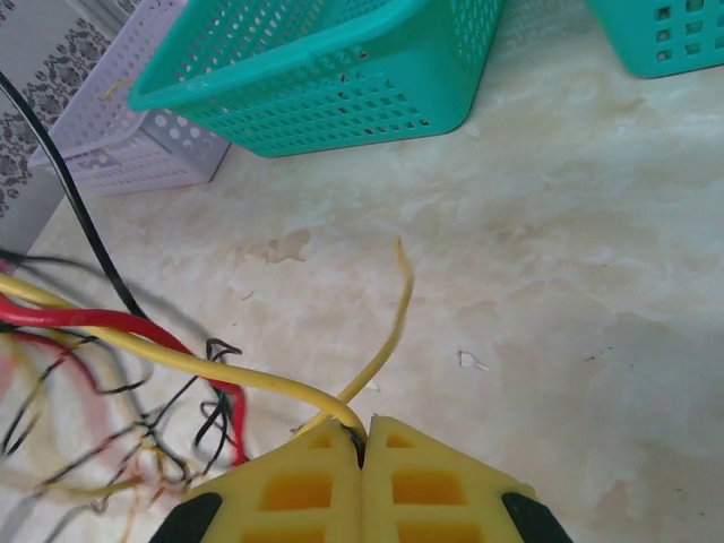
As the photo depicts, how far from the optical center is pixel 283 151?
1.175 feet

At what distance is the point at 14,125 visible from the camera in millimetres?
650

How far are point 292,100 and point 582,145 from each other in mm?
166

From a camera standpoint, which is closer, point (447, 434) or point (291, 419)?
point (447, 434)

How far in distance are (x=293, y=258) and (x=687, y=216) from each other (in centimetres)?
22.0

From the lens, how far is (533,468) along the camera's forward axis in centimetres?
17.1

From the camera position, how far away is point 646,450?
0.509ft

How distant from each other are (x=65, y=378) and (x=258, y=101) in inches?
12.03

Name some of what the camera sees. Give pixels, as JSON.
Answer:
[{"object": "yellow cable", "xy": [243, 377]}]

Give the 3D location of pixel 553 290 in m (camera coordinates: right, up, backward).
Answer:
(0.086, -0.006, -0.200)

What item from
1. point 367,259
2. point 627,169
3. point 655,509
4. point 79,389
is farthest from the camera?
point 79,389

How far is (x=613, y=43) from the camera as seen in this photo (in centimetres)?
21.0

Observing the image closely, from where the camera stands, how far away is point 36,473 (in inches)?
13.62

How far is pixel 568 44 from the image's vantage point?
0.265m

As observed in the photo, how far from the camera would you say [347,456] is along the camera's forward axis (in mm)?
74

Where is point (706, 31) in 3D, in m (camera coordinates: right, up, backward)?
(0.146, 0.104, -0.188)

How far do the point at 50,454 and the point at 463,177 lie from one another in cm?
37.6

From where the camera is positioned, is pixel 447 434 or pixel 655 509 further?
pixel 447 434
